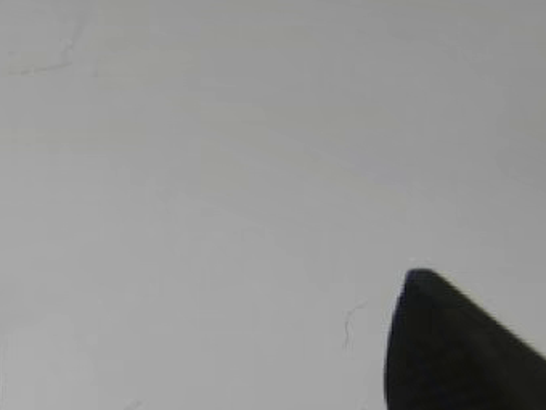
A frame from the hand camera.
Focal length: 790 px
Work out how far the point at <119, 92> is from the point at <469, 264>. Report lengths in centimeters.
=> 20 centimeters
Need depth of the point at <76, 338> from the camera. Report lengths in centimeters.
=> 33 centimeters
What is the depth value of the point at <331, 241>? Report lengths in centimeters.
=> 37 centimeters
The point at <434, 230>: less than 82 centimeters from camera? Yes or no?
=> yes
The point at <293, 346> — depth? Report lengths in centimeters.
=> 34 centimeters
